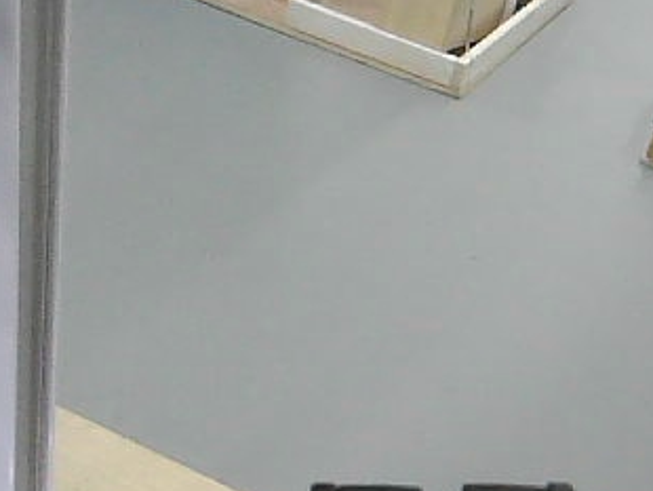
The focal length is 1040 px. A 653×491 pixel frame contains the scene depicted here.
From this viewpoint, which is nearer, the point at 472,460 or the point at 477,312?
the point at 472,460

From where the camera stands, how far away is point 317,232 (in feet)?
6.815

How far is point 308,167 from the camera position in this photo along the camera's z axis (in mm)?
2295

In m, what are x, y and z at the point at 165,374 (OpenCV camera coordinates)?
(-0.248, 0.201, 1.657)

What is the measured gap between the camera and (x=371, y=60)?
284.7cm

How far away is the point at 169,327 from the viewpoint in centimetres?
175.2

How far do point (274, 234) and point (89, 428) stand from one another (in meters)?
0.642

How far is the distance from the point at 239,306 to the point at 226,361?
0.152 m

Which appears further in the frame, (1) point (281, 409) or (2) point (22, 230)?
(1) point (281, 409)

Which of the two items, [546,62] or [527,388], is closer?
[527,388]

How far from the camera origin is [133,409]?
1579mm

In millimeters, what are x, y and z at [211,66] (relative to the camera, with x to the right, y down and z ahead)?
(-279, -442, 2652)

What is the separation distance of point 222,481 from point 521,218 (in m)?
1.049

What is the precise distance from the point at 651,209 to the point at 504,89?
2.063 ft

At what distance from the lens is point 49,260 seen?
0.561 metres

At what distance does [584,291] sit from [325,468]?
0.768 meters

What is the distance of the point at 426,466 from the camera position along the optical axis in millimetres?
1573

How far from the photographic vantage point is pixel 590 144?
265.1 centimetres

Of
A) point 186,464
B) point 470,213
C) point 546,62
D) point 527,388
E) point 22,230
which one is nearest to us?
point 22,230

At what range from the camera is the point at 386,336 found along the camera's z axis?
1.827 metres

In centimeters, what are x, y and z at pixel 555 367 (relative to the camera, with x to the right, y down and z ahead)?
(40.7, 21.9, 182.7)

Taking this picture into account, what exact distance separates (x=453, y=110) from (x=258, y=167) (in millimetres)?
658

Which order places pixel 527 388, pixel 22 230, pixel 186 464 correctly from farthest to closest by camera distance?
pixel 527 388
pixel 186 464
pixel 22 230
